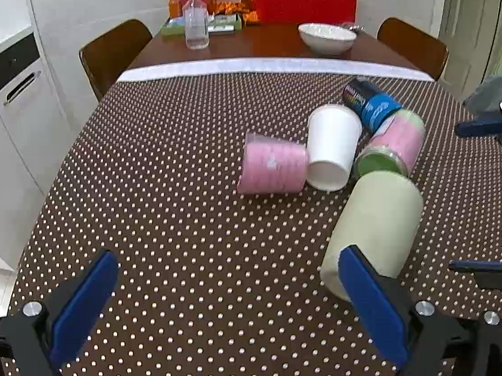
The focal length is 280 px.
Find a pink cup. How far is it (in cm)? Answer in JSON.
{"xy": [273, 165], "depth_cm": 28.3}
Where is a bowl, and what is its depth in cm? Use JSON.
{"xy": [325, 39], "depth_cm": 63.1}
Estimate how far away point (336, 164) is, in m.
0.283
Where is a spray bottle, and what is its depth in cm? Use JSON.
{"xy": [195, 9], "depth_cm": 66.9}
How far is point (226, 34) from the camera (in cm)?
83.5
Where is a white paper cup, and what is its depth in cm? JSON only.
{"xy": [335, 126], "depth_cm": 30.9}
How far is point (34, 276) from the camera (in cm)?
23.9
